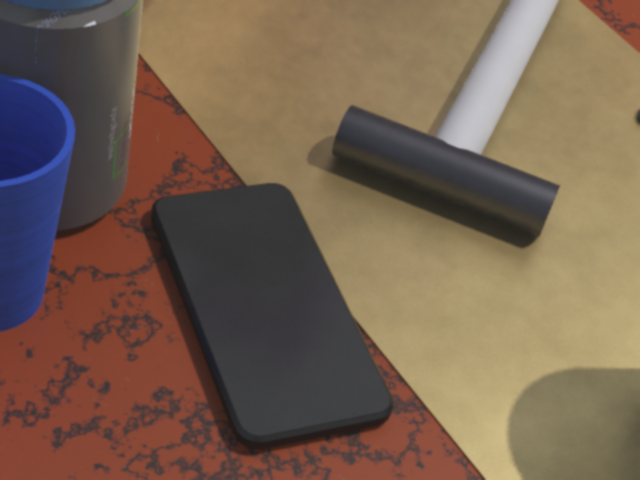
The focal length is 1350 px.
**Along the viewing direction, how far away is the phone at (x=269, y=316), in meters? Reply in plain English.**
The camera is 0.586 metres from the phone at (x=269, y=316).

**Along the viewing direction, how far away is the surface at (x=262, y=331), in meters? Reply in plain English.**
The camera is 0.579 metres from the surface at (x=262, y=331).

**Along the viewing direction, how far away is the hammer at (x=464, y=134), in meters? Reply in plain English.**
The camera is 0.669 metres from the hammer at (x=464, y=134).

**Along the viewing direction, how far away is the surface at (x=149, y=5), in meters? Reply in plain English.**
The camera is 0.744 metres from the surface at (x=149, y=5).

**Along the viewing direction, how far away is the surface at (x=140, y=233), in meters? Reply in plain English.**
The camera is 0.621 metres from the surface at (x=140, y=233).

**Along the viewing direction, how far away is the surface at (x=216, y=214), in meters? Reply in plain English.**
The camera is 0.625 metres from the surface at (x=216, y=214).

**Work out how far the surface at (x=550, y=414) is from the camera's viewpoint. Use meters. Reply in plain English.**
Close to 0.584 metres.

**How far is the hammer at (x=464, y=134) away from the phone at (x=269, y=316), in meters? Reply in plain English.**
Looks like 0.152 metres.

